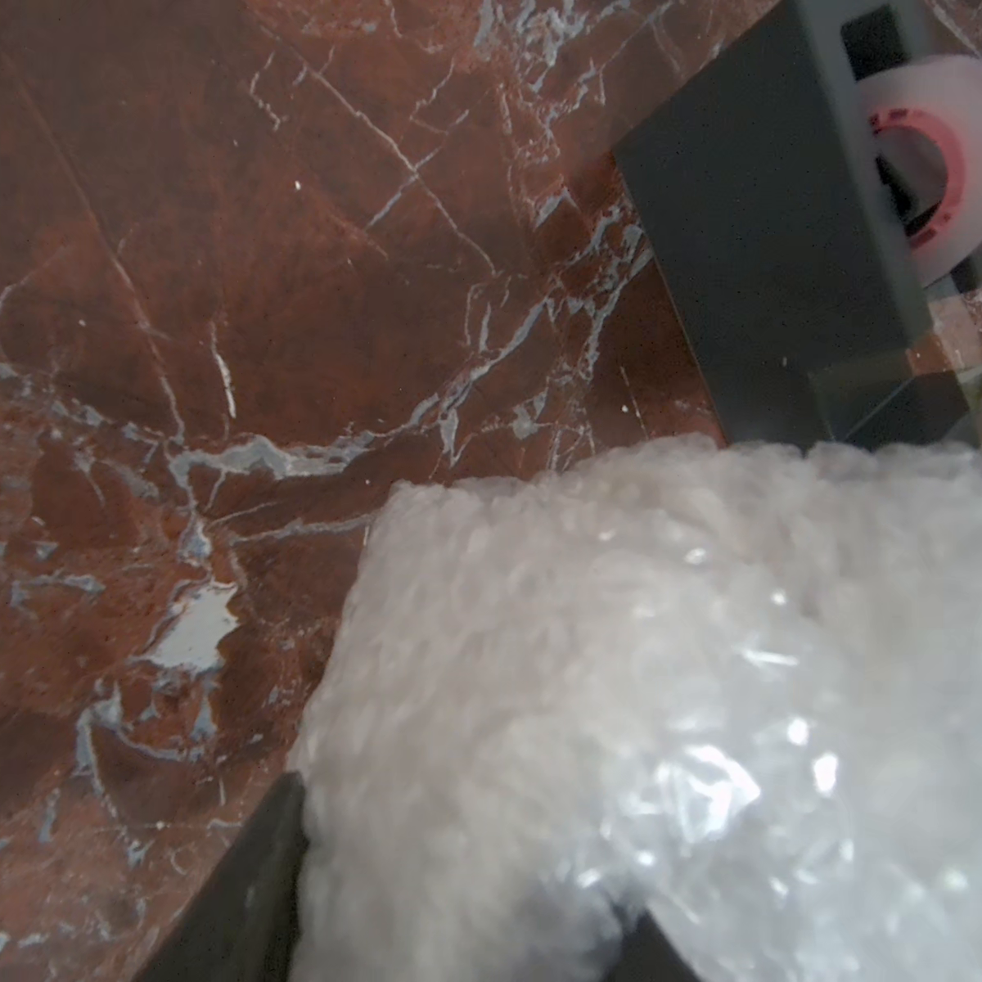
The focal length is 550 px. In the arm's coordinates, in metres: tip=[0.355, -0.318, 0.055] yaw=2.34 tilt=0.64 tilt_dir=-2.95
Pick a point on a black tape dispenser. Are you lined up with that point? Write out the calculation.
Black tape dispenser: pixel (764, 231)
Going straight down, the gripper lands at: (350, 717)
Error right in the picture ≈ 0.100 m
Error up in the picture ≈ 0.116 m
Picture right, in the arm's axes = (cos(yaw), sin(yaw)) = (cos(2.34), sin(2.34)) = (-0.696, 0.718)
Picture up, in the arm's axes = (-sin(yaw), cos(yaw)) = (-0.718, -0.696)
Move = error right · picture right + error up · picture up = 0.100 · (-0.696, 0.718) + 0.116 · (-0.718, -0.696) = (-0.153, -0.009) m
Target = tip + move = (0.355, -0.318) + (-0.153, -0.009) = (0.202, -0.327) m
Distance to move = √((-0.153)² + (-0.009)²) = 0.153 m
Lined up (within 0.02 m)? 0.153 ≥ 0.02, so no
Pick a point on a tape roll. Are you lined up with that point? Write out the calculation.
Tape roll: pixel (947, 150)
Going straight down, the gripper lands at: (350, 717)
Error right in the picture ≈ 0.117 m
Error up in the picture ≈ 0.122 m
Picture right, in the arm's axes = (cos(yaw), sin(yaw)) = (cos(2.34), sin(2.34)) = (-0.696, 0.718)
Picture up, in the arm's axes = (-sin(yaw), cos(yaw)) = (-0.718, -0.696)
Move = error right · picture right + error up · picture up = 0.117 · (-0.696, 0.718) + 0.122 · (-0.718, -0.696) = (-0.169, -0.001) m
Target = tip + move = (0.355, -0.318) + (-0.169, -0.001) = (0.186, -0.319) m
Distance to move = √((-0.169)² + (-0.001)²) = 0.169 m
Lined up (within 0.02 m)? 0.169 ≥ 0.02, so no
